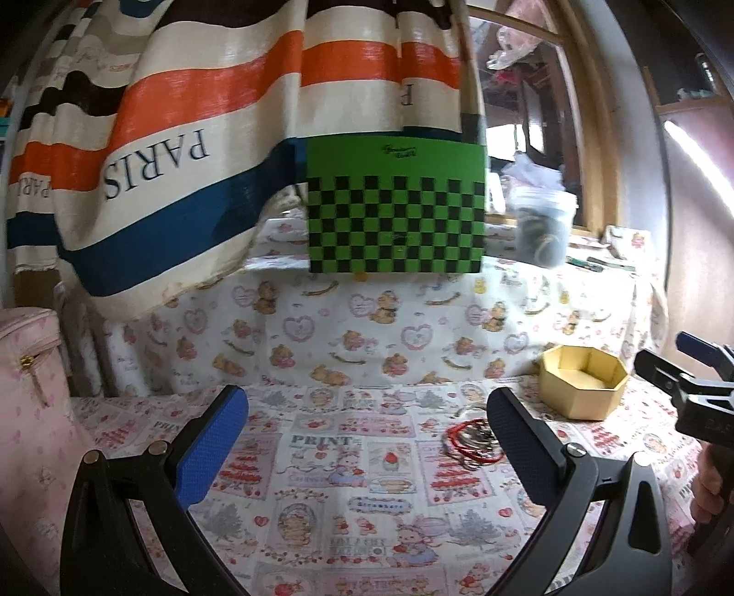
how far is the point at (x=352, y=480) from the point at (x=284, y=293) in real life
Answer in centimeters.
19.5cm
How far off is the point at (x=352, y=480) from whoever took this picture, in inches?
7.3in
